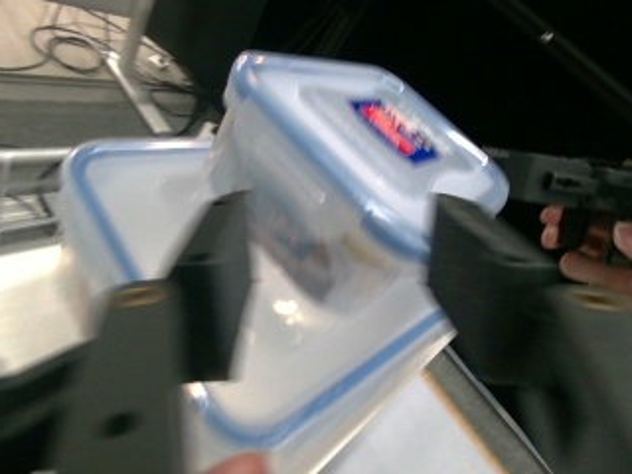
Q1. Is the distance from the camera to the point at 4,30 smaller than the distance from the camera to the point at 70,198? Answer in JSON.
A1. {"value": false}

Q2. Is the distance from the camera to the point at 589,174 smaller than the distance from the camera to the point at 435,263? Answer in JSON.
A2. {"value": false}

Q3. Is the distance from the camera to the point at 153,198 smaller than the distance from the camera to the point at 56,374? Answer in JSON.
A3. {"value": false}

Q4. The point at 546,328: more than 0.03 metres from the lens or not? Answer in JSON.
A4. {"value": true}

